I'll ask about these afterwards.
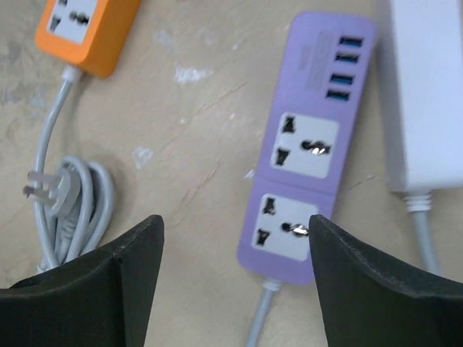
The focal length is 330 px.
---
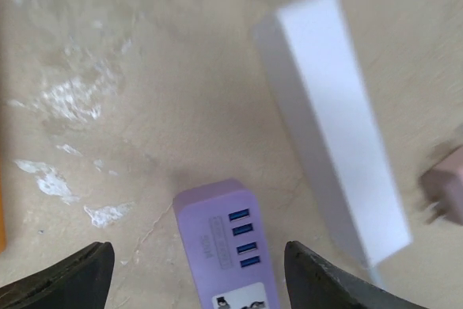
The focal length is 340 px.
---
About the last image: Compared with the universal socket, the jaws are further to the left in the image.
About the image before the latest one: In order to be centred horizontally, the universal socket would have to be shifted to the left.
